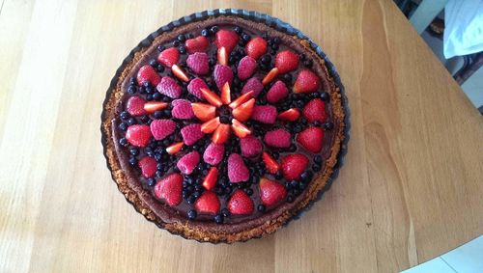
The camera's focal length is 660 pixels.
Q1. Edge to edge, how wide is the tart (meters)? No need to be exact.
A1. 0.27 metres.

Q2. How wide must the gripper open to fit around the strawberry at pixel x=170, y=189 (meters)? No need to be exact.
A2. 0.03 metres.

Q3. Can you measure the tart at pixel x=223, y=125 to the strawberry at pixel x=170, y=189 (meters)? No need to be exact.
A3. 0.09 metres.

